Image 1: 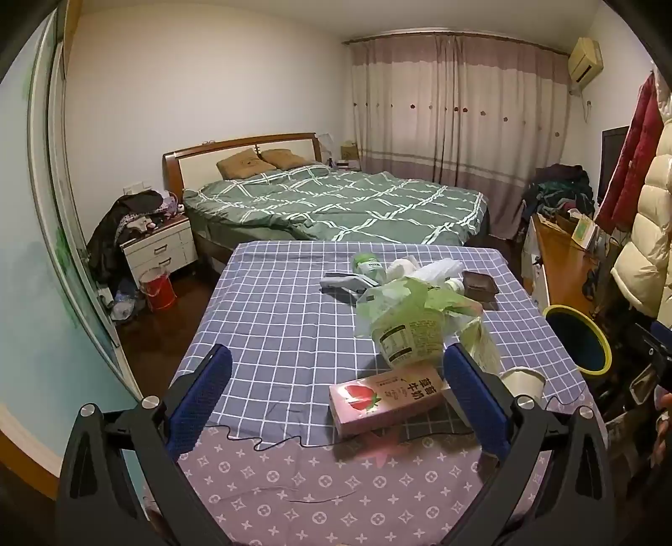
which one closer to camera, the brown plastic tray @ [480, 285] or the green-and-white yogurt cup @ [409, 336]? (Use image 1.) The green-and-white yogurt cup is closer.
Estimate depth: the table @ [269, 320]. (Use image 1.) It's roughly 15.9 inches from the lens.
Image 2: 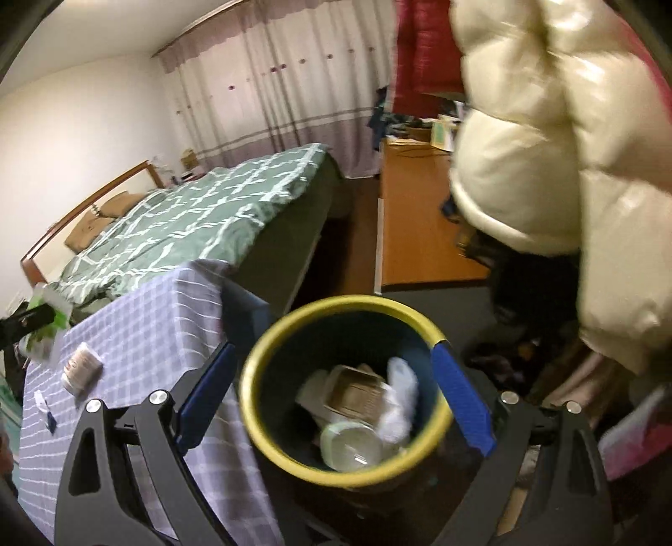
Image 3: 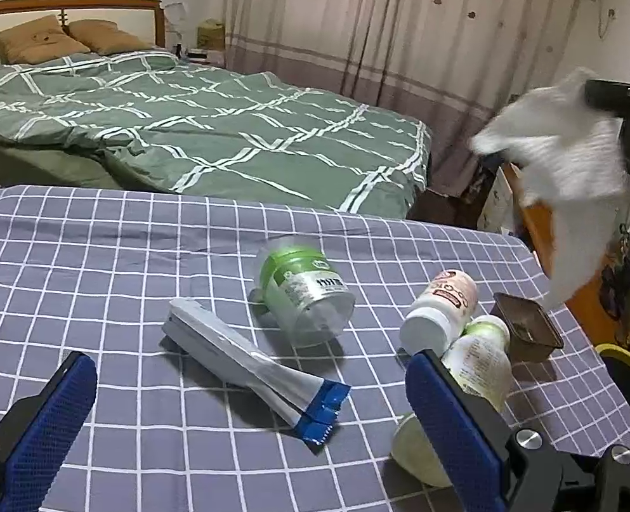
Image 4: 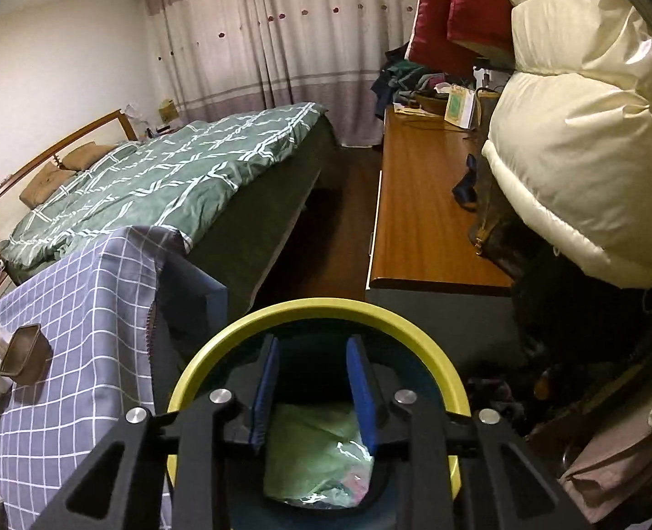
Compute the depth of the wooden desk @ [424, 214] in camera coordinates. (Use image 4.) About 22.8 inches from the camera.
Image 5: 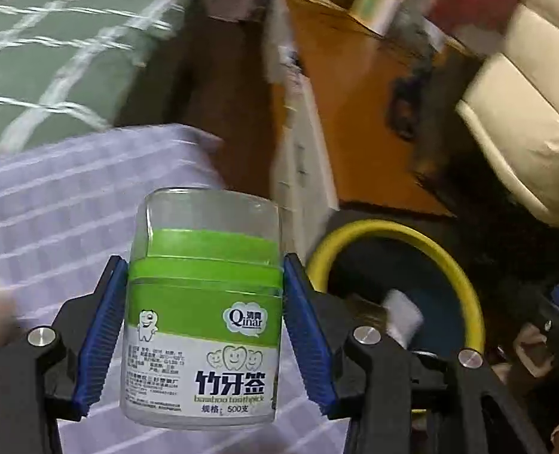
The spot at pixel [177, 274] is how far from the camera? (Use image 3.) It's roughly 11.7 inches from the lens.
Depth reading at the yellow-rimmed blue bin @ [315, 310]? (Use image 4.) Approximately 10.0 inches.
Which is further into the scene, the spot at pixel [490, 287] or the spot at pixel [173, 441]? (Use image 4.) The spot at pixel [490, 287], by depth.
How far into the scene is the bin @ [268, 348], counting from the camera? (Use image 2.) The bin @ [268, 348] sits about 12.0 inches away.
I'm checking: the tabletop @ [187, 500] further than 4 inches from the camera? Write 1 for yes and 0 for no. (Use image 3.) 1
